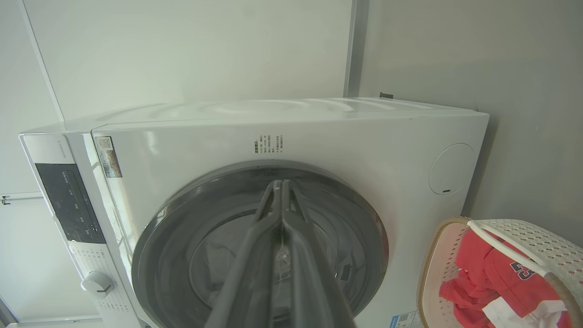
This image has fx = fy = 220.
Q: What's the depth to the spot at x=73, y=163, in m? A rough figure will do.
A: 0.37 meters
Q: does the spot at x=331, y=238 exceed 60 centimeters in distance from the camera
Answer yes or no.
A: No
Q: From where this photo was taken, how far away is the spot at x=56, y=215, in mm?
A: 405 millimeters
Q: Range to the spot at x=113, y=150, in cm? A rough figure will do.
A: 36 centimeters
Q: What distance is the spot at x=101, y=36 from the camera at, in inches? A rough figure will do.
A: 29 inches
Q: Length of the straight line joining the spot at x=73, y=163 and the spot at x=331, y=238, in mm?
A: 488 millimeters
